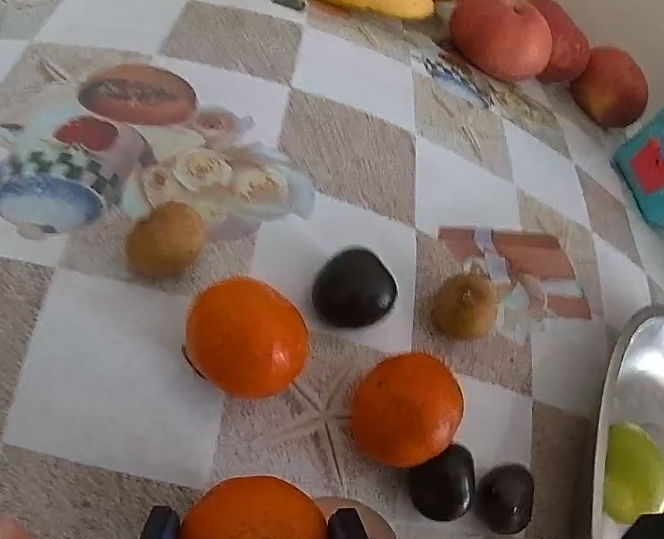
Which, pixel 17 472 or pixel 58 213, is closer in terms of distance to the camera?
pixel 17 472

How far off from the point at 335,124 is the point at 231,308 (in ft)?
0.42

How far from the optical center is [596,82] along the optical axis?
0.35 metres

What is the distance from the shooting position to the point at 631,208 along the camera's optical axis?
0.33 m

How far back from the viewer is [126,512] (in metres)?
0.11

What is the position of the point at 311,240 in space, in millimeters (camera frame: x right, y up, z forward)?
(-8, 11, 184)

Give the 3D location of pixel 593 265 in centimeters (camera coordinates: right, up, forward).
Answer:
(16.0, 1.2, 26.0)

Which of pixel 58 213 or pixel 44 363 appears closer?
pixel 44 363

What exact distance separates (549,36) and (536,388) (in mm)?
252

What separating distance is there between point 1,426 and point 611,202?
0.38m

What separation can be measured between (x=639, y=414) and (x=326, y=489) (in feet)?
0.66

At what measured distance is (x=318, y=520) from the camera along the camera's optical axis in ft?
0.34

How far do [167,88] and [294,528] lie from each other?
0.18 m

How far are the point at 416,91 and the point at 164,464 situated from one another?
9.16 inches

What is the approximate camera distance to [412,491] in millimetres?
143

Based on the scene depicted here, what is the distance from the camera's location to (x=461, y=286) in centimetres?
17.7

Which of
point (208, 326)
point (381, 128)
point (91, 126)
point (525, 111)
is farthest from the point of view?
point (525, 111)

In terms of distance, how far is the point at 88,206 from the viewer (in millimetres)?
156

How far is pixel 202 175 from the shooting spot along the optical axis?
0.588 feet

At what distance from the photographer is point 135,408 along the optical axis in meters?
0.13

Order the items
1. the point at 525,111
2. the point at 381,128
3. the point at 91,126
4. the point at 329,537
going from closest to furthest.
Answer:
the point at 329,537
the point at 91,126
the point at 381,128
the point at 525,111

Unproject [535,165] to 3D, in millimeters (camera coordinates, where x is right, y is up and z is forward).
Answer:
(128, 71, 278)
